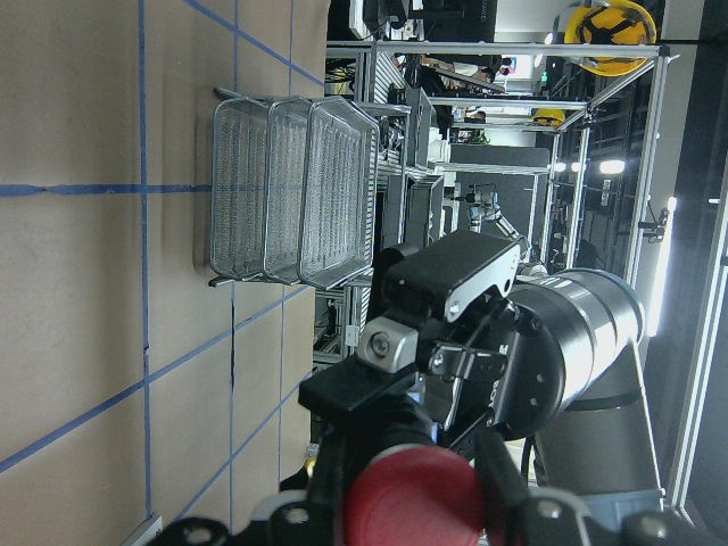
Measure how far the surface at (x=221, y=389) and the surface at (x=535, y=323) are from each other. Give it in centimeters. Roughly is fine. 73 cm
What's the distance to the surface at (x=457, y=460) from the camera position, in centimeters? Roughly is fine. 13 cm
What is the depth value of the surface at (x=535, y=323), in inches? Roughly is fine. 9 in
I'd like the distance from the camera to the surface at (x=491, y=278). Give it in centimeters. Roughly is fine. 20 cm
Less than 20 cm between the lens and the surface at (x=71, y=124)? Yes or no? no
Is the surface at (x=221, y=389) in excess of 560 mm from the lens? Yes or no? yes
